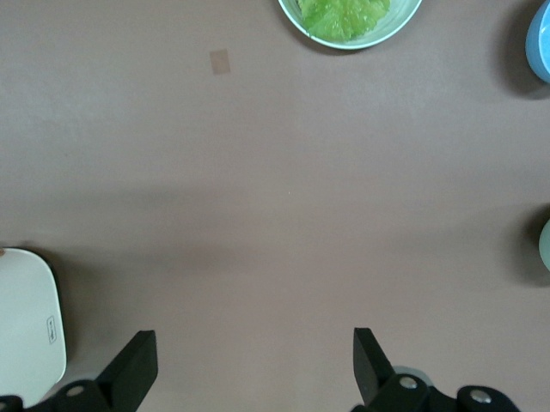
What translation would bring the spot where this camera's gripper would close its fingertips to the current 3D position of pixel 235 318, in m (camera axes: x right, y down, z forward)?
(-0.056, 0.110, 0.363)

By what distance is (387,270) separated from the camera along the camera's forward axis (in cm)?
51.6

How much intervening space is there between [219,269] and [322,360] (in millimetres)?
232

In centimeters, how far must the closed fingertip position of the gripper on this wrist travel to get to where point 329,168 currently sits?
34.7

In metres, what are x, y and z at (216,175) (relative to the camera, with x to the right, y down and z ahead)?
(-0.087, -0.049, 0.476)

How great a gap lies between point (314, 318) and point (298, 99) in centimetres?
33.5

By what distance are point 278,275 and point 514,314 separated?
1.284ft

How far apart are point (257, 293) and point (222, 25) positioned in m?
0.38

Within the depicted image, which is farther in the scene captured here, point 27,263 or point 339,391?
point 339,391

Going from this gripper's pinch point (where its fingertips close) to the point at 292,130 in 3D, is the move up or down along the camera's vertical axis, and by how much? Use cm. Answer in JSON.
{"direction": "up", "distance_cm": 17.3}

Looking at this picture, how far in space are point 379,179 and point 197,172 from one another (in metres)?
0.26

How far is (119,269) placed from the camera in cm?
50.4

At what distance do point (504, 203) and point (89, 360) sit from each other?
27.45 inches

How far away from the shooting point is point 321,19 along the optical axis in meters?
0.40

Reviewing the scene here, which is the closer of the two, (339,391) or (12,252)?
(12,252)

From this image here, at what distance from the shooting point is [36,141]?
0.46 m

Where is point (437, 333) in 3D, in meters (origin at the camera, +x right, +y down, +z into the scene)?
(0.263, 0.203, 0.543)

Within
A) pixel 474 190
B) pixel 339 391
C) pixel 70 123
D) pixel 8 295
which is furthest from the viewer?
pixel 339 391

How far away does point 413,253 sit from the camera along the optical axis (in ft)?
1.67

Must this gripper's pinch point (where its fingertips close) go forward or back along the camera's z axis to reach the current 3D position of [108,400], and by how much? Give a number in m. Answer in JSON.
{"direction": "back", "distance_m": 0.055}

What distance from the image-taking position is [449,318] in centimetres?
53.7

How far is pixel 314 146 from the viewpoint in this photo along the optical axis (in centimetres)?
47.0

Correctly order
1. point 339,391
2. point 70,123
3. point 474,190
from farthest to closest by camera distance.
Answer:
point 339,391, point 474,190, point 70,123

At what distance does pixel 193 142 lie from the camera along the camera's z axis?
46.5cm

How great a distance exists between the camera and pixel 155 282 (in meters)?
0.51

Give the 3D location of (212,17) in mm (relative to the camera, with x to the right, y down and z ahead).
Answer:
(-85, -250, 430)
